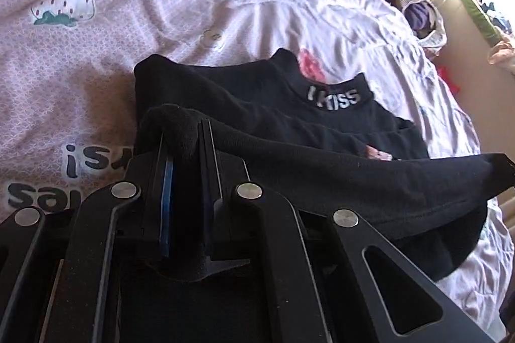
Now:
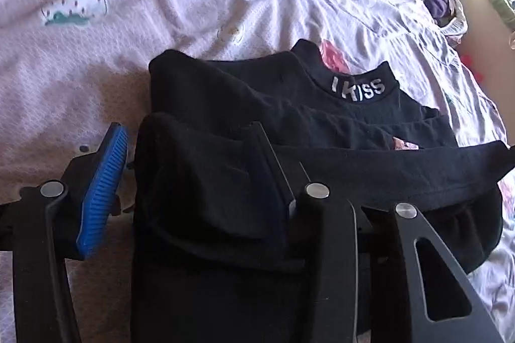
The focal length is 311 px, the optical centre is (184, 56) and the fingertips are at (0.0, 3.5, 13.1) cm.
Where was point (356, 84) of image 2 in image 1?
[332, 93]
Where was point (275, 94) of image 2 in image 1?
[252, 101]
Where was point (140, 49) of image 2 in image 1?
[126, 51]
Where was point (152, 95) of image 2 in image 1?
[136, 98]
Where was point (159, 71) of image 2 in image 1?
[144, 75]
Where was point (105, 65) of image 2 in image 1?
[92, 66]
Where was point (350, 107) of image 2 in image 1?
[325, 115]
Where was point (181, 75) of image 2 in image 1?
[165, 79]
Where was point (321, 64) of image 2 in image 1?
[299, 72]
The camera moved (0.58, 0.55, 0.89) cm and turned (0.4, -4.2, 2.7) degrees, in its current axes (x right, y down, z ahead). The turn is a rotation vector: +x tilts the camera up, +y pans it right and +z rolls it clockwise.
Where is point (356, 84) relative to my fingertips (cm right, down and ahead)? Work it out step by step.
Match in image 1: (332, 93)
Lens distortion: too large to triangulate
Depth ~ 29.9 cm
Right of the camera ~ 18.7 cm
Down from the camera ~ 3.0 cm
From the fingertips = (right, down, depth) - fingertips = (18.7, 3.0, 29.9) - (0.0, 3.5, 13.1) = (18.7, -0.5, 16.8) cm
Between the fingers? no
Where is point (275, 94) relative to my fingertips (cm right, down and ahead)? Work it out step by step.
Match in image 1: (252, 101)
Lens distortion: small
Corrected for the turn = (252, 101) rotated by (-0.4, 4.2, -2.7) degrees = (279, 100)
Disparity in y = 100 - 94 = 6 px, too small to triangulate
Depth ~ 24.8 cm
Right of the camera ~ 7.5 cm
Down from the camera ~ 3.2 cm
From the fingertips = (right, down, depth) - fingertips = (7.5, 3.2, 24.8) - (0.0, 3.5, 13.1) = (7.5, -0.3, 11.7) cm
Between the fingers? no
